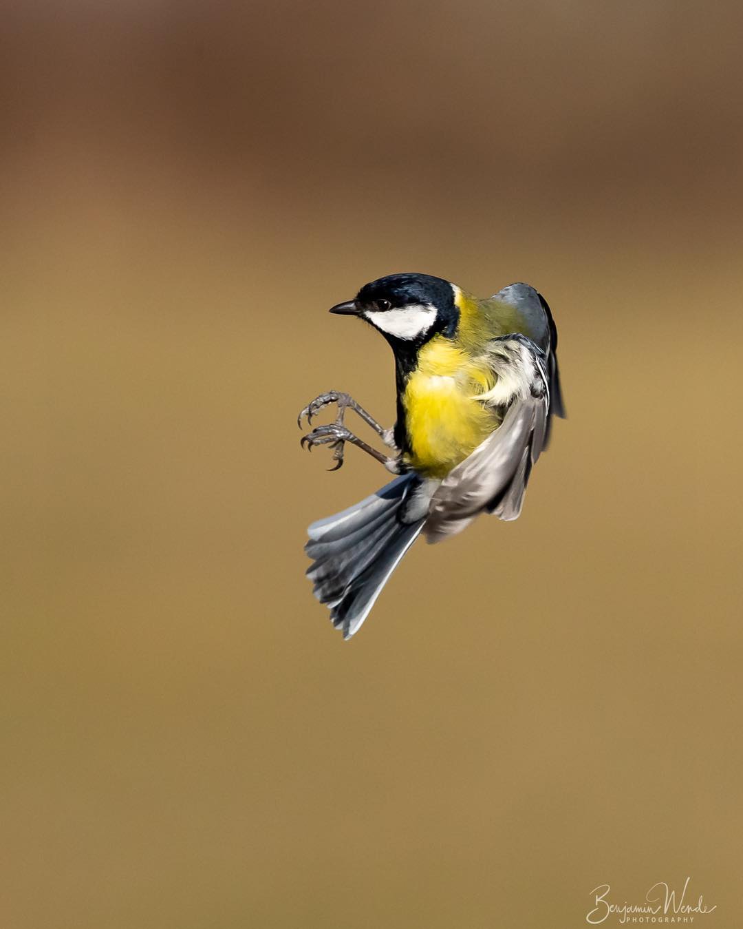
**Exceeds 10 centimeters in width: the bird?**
No

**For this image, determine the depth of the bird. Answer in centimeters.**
40.2

